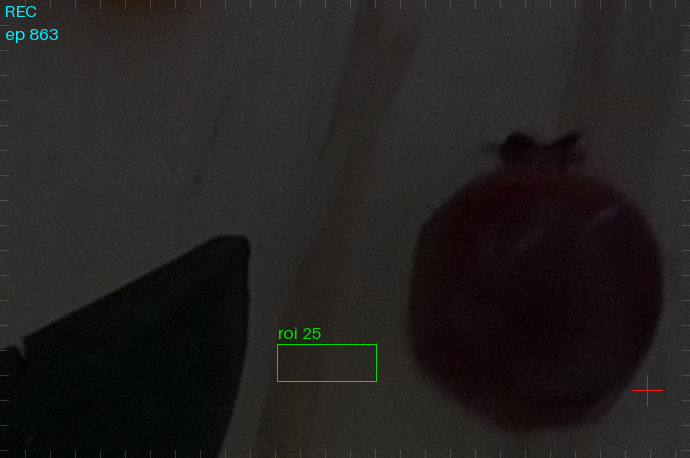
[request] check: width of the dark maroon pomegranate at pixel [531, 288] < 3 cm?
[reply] no
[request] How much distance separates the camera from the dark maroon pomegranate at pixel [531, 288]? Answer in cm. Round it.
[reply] 14 cm
